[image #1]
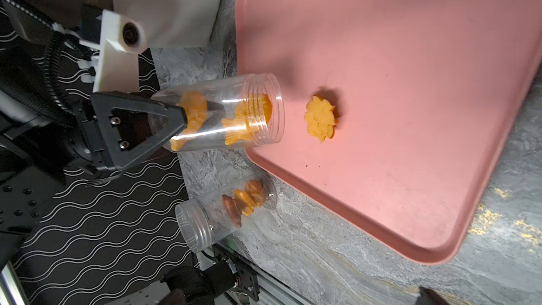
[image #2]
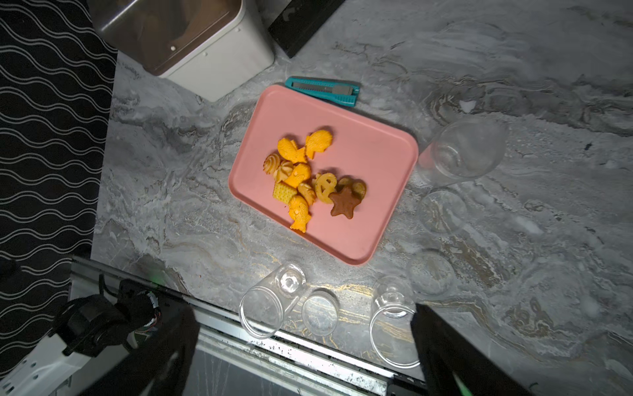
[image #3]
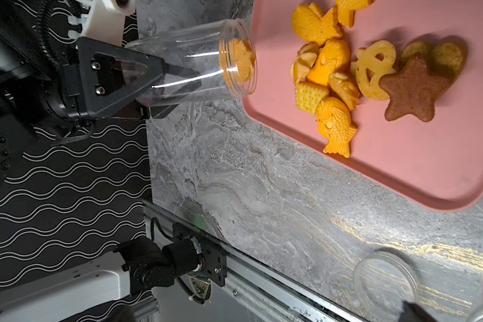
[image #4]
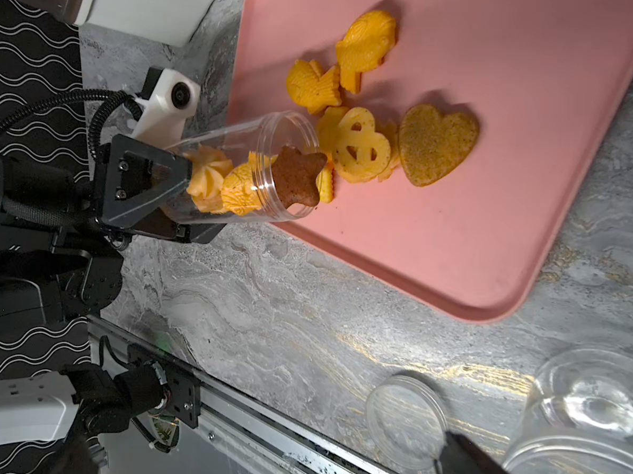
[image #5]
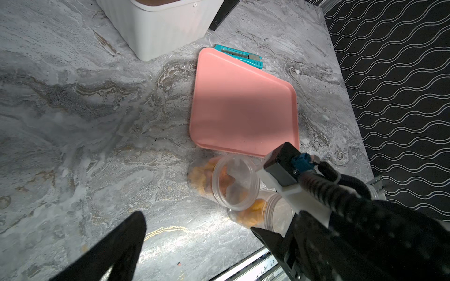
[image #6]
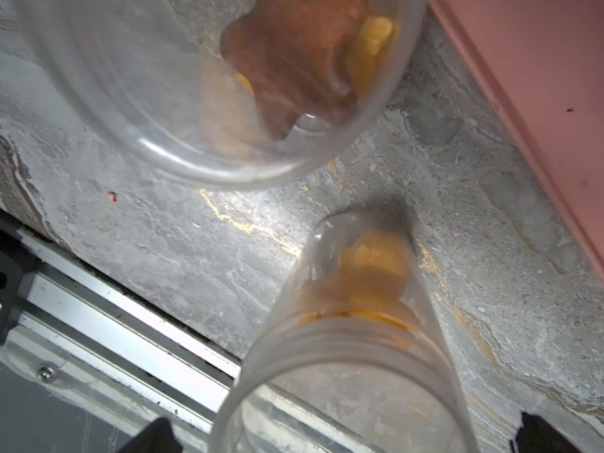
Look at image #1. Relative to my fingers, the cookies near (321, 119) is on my right.
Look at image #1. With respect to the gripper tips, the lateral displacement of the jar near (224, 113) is 0.074 meters to the left.
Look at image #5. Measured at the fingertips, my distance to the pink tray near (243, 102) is 0.318 meters.
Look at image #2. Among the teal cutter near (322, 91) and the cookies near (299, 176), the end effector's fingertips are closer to the cookies.
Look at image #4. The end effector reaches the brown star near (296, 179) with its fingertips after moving 0.015 meters to the right, 0.026 meters up and 0.164 meters forward.
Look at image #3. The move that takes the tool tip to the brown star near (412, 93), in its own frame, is 0.111 meters to the right, 0.042 meters up and 0.155 meters forward.
